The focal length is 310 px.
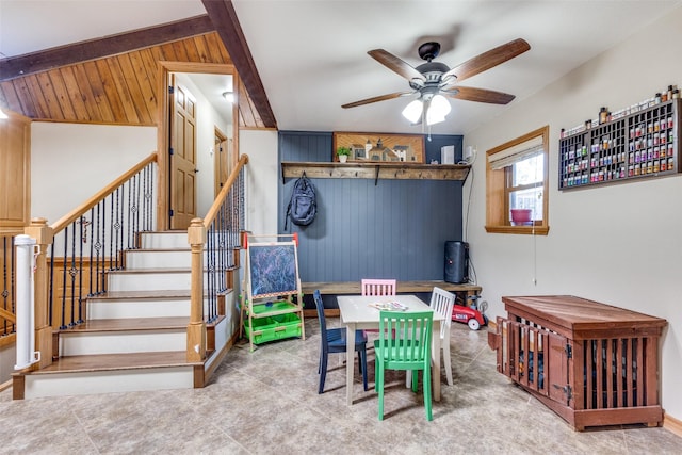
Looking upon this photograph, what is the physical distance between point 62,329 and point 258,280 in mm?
1668

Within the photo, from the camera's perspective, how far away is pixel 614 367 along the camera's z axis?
2047 millimetres

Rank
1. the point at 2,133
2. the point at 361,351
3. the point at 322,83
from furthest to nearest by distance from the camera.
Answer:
the point at 2,133, the point at 322,83, the point at 361,351

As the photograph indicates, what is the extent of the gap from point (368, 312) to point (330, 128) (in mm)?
2985

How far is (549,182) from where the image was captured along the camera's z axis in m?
3.04

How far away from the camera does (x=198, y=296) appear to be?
2488 millimetres

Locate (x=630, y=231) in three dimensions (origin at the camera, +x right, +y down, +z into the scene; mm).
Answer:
(2110, 31, 2232)

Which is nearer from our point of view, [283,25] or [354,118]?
[283,25]

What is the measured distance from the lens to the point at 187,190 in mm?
4555

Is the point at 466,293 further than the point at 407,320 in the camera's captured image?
Yes

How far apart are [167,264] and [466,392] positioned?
128 inches

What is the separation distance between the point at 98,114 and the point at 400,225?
4421mm

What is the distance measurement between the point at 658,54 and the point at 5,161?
20.9ft

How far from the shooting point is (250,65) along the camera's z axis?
262 centimetres

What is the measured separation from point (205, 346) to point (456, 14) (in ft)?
10.3

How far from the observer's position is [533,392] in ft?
7.56

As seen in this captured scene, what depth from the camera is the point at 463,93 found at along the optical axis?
251 cm

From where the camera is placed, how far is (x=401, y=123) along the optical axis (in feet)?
14.0

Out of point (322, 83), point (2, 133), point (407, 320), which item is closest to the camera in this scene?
point (407, 320)

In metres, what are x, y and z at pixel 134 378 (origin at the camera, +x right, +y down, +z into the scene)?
(-1.60, 1.17, 2.37)

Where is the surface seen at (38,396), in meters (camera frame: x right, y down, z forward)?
(-2.25, 1.26, 2.28)

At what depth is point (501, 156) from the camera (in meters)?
3.82
